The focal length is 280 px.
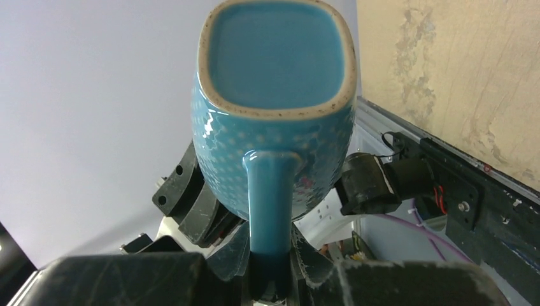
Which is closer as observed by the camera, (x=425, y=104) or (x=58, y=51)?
(x=425, y=104)

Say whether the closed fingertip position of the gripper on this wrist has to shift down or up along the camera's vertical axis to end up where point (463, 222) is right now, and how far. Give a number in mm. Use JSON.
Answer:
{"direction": "down", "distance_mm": 53}

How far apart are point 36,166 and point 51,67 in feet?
0.796

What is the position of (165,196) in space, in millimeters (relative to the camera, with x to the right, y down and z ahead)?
(-90, 33, 226)

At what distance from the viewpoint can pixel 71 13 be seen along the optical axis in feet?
1.692

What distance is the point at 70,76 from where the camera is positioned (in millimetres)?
561

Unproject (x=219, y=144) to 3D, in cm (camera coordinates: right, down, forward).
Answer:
(-1.7, -0.4, 8.7)

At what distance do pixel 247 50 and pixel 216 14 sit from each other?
17 millimetres

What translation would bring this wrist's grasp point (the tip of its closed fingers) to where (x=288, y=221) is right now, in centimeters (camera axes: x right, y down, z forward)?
(0.7, -1.4, -5.5)

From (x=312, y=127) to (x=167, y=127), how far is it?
24.07 inches

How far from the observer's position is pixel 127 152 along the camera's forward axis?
0.646m

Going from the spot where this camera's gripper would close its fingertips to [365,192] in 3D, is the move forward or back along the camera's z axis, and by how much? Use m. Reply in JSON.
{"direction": "forward", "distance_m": 0.235}

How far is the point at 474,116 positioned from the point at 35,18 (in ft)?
2.426

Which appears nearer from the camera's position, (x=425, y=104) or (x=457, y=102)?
(x=457, y=102)

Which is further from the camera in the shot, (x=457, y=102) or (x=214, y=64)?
(x=457, y=102)

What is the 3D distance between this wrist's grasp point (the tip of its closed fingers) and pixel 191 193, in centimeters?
9.8

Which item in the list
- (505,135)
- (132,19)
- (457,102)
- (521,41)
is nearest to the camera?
(521,41)

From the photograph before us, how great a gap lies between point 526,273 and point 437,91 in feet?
0.770

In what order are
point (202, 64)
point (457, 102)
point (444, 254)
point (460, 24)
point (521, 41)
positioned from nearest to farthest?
point (202, 64), point (521, 41), point (460, 24), point (457, 102), point (444, 254)

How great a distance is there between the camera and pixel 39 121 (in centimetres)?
59.1

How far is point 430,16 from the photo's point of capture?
0.355 metres

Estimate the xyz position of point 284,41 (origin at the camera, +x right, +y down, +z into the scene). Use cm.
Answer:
(0.3, -3.6, 8.7)

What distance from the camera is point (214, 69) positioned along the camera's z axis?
8.3cm

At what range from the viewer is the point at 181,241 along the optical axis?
23.9cm

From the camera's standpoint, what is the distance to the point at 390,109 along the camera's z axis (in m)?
0.518

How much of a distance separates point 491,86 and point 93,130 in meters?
0.714

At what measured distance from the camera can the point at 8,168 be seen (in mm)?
627
